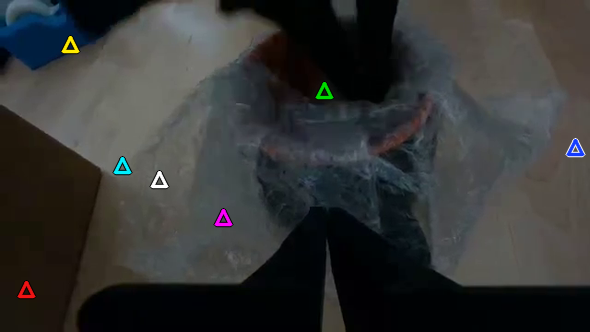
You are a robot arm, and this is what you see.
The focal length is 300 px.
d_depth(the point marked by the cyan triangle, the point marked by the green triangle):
14.2 centimetres
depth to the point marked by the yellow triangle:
39.3 centimetres
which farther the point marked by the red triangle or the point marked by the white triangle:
the point marked by the white triangle
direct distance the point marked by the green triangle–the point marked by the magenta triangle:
13.4 centimetres
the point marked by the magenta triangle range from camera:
22.5 centimetres
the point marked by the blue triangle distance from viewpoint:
20.0 centimetres
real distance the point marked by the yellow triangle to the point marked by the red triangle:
34.1 centimetres
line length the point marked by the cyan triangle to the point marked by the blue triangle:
36.1 centimetres
